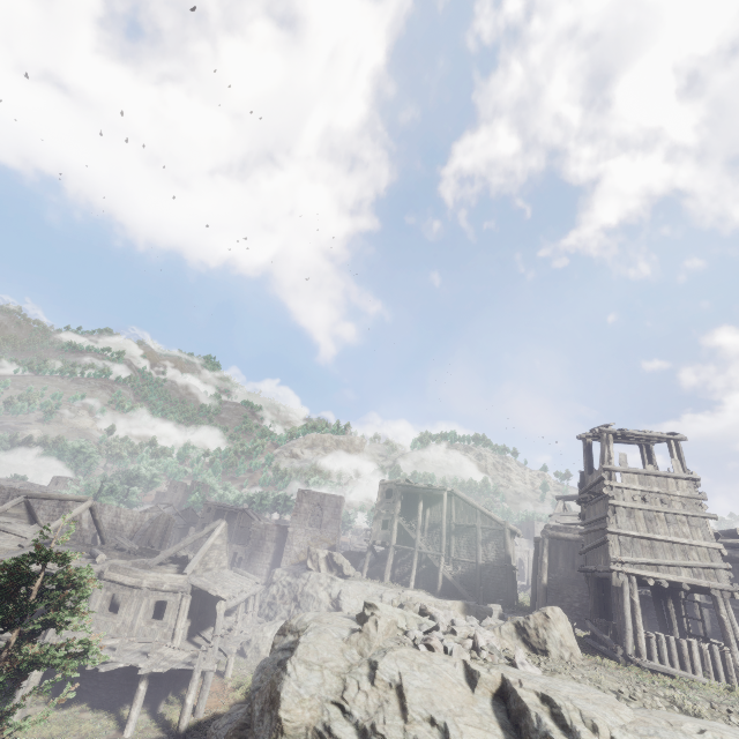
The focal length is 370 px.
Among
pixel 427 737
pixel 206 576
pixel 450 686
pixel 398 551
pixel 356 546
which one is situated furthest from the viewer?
pixel 356 546

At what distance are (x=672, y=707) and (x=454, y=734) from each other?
6044 mm

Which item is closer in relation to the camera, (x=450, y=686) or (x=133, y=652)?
(x=450, y=686)

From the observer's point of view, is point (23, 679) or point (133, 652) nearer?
point (23, 679)

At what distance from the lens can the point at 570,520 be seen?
24.8 metres

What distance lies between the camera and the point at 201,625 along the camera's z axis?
22828 millimetres

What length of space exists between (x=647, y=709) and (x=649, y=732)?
229cm

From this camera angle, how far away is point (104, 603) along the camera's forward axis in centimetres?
1950

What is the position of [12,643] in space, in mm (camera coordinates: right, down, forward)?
(-10375, 7961, 10727)

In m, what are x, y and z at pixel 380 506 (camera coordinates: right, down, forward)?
(1.07, 13.35, 36.06)

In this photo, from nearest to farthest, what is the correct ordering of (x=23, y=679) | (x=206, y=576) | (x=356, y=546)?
(x=23, y=679), (x=206, y=576), (x=356, y=546)

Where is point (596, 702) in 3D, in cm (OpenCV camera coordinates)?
(470, 690, 765)

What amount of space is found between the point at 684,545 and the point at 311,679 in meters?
13.8

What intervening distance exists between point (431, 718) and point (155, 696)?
1789 centimetres

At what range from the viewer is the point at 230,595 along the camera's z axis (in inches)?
843

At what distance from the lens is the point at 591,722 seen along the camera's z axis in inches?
271

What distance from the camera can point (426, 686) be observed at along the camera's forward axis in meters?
8.16

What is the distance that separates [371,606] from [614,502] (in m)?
10.1

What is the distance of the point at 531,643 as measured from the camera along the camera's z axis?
11.8 meters

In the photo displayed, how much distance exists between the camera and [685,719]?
7.89 m

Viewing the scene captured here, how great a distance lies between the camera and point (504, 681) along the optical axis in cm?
840

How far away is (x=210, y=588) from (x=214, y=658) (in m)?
3.17
